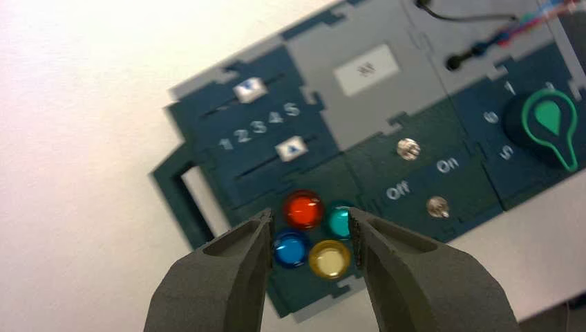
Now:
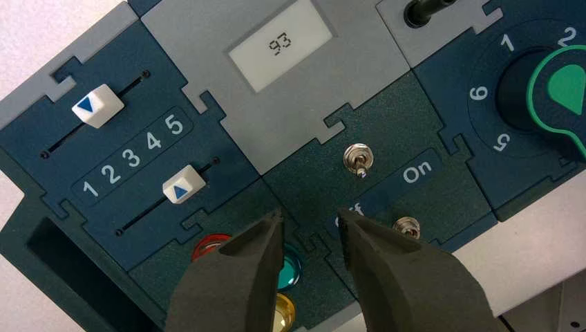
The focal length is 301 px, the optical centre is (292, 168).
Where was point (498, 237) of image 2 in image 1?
[503, 252]
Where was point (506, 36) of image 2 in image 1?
[508, 82]
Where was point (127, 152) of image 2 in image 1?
[255, 123]
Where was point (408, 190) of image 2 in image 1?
[440, 177]
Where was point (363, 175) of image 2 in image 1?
[410, 161]
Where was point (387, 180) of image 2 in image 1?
[425, 167]
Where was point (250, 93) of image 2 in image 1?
[343, 96]
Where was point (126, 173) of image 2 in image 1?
[251, 136]
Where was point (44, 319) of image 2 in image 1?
[122, 268]
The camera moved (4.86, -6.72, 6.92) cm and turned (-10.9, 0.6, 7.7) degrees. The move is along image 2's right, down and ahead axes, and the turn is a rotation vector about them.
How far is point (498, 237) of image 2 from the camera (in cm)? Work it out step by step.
In image 1: (503, 252)
Lens distortion: small
Corrected for the turn = (503, 252) rotated by (10.9, -0.6, -7.7) degrees = (498, 165)
Parallax in y = 165 − 237 = -72 px
Pixels from centre = 165 − 168 = -3 px
Depth = (focal length × move down − pixels from centre × move ahead) / parallax = (301 × (-6.72) − (-3) × 6.92) / (-72) = (-2022.72 − (-20.76)) / (-72) = -2001.96 / (-72) = 27.8 cm
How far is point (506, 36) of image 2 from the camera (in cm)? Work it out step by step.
In image 1: (508, 82)
Lens distortion: small
Corrected for the turn = (508, 82) rotated by (10.9, -0.6, -7.7) degrees = (503, -15)
Parallax in y = -15 − 36 = -51 px
Pixels from centre = -15 − 168 = -183 px
Depth = (focal length × move down − pixels from centre × move ahead) / parallax = (301 × (-6.72) − (-183) × 6.92) / (-51) = (-2022.72 − (-1266.36)) / (-51) = -756.36 / (-51) = 14.8 cm
